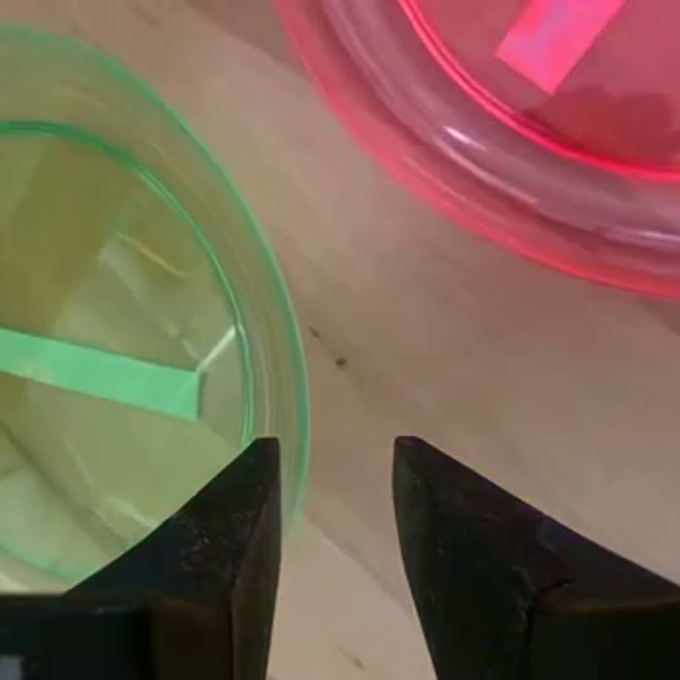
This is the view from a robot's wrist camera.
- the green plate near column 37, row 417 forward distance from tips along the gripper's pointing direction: 57 mm.
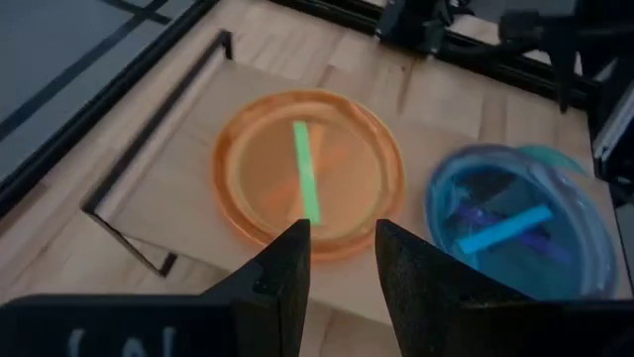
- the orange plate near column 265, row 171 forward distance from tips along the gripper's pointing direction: 154 mm.
